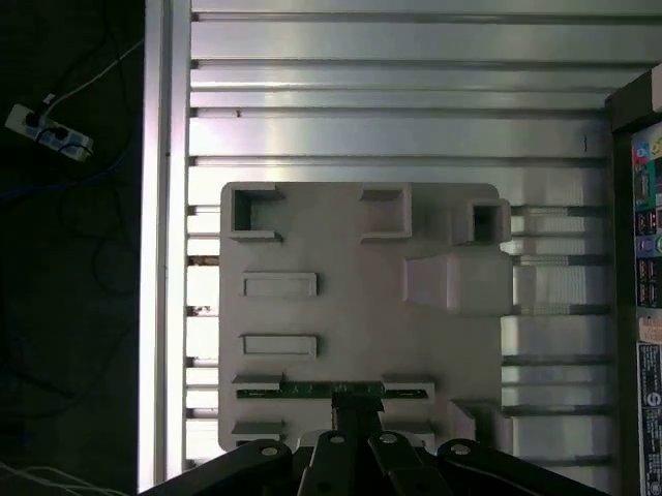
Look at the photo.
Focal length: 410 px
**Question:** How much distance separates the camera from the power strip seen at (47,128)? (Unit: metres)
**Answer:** Close to 1.130 m.

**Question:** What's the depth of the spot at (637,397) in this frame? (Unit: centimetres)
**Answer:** 30.4 cm or so.

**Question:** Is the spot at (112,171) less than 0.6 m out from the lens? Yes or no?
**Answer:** no

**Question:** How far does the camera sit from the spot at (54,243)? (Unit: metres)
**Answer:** That's 1.138 m.

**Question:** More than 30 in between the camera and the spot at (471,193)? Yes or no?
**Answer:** no

